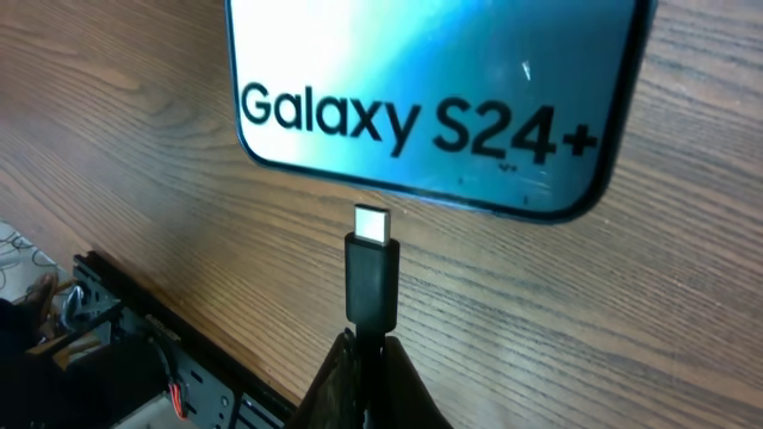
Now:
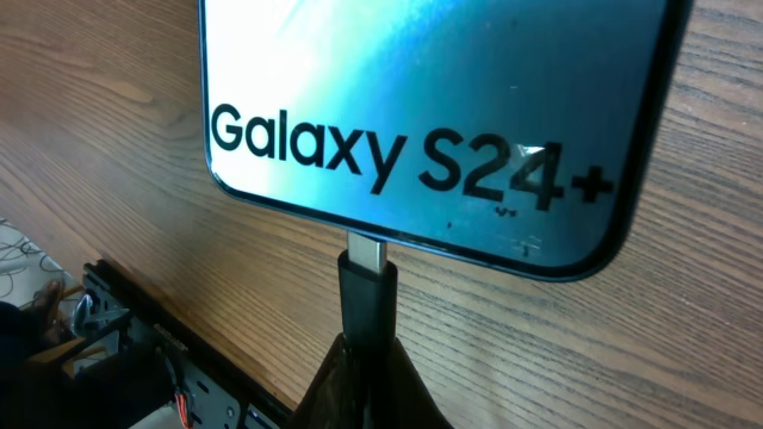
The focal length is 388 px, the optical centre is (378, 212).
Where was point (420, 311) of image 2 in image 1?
[412, 297]
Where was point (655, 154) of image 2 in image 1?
[648, 135]
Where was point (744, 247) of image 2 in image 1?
[736, 228]
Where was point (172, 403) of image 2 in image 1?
[166, 393]
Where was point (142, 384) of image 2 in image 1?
[135, 374]
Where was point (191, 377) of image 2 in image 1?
[184, 367]
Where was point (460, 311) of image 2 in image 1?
[453, 297]
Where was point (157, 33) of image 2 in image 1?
[143, 18]
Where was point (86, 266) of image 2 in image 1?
[76, 257]
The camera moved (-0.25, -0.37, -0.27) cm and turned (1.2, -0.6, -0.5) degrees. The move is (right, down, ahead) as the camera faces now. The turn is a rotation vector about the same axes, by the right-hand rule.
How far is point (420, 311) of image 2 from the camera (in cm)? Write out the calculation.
Match in image 1: (412, 297)
Lens distortion: small
Without the rotation = (412, 297) rotated by (-1.2, 0.6, 0.5) degrees = (415, 306)
Parallax in x = 415 - 420 = -5 px, too small to triangulate
Depth ≈ 26.3 cm
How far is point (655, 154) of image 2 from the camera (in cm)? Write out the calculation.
Match in image 1: (648, 135)
Lens distortion: small
Without the rotation = (648, 135) rotated by (-1.2, 0.6, 0.5) degrees = (654, 145)
Parallax in y = 145 - 154 = -9 px, too small to triangulate
Depth ≈ 18.7 cm
